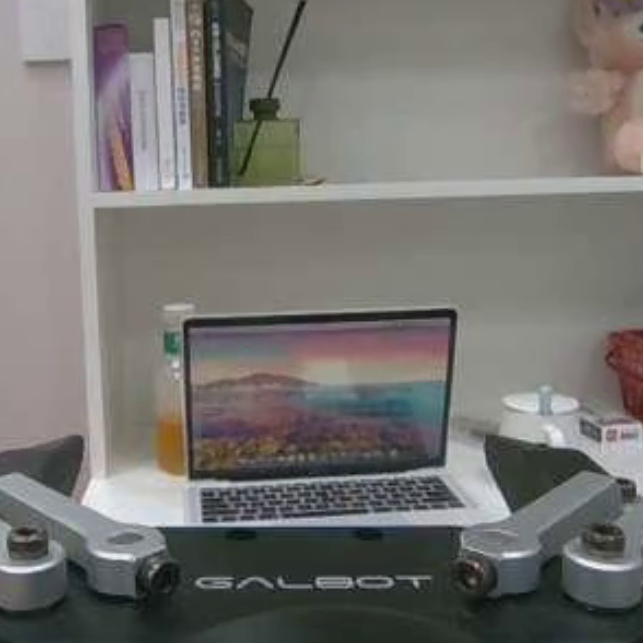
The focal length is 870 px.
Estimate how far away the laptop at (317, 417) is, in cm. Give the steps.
True size ≈ 29.1 cm
Opposite edges: (187, 420), (447, 416)
Size in pixels = sqrt((447 - 187)^2 + (420 - 416)^2) = 260 px
Depth = focal length * true size / size in pixels = 870 * 29.1 / 260 = 97.4 cm
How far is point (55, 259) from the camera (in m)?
1.24
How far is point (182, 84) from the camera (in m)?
1.04
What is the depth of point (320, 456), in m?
0.97
